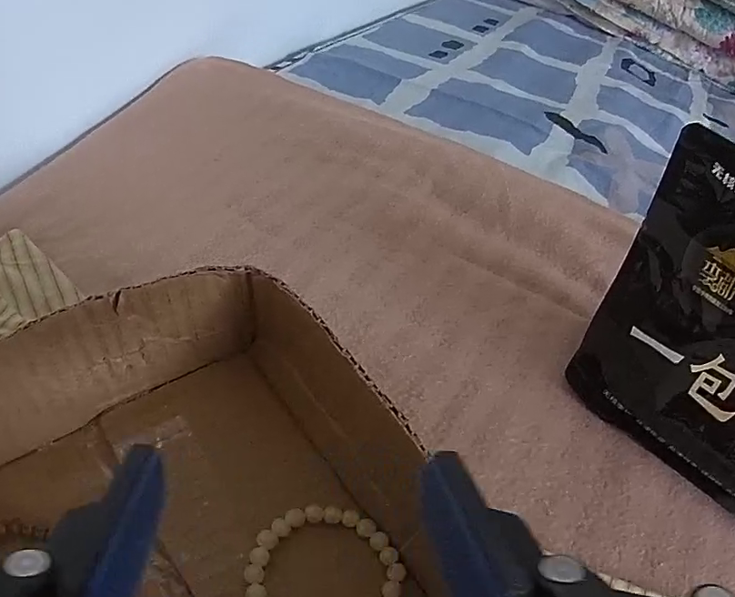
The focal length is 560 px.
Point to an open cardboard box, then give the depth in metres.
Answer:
[337, 370], 0.205 metres

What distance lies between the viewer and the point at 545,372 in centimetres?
29.0

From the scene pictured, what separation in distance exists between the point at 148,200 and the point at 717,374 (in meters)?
0.35

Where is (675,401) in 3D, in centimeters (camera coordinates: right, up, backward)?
(15.3, -4.9, -24.2)

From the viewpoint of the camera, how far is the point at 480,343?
0.980ft

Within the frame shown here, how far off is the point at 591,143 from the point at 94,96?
0.44m

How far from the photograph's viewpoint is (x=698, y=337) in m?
0.23

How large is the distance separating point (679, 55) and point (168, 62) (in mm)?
801

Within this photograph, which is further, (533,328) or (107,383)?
(533,328)

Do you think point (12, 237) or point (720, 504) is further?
point (12, 237)

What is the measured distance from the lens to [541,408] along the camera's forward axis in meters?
0.27

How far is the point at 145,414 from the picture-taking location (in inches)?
9.05

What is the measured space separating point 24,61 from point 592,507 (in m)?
0.45

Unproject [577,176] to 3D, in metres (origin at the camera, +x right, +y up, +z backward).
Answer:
(0.180, 0.102, -0.445)

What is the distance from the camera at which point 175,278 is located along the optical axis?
0.697ft

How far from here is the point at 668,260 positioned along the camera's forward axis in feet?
0.74

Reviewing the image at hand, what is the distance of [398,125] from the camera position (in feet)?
1.44

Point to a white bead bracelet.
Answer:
(324, 575)

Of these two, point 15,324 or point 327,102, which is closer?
point 15,324
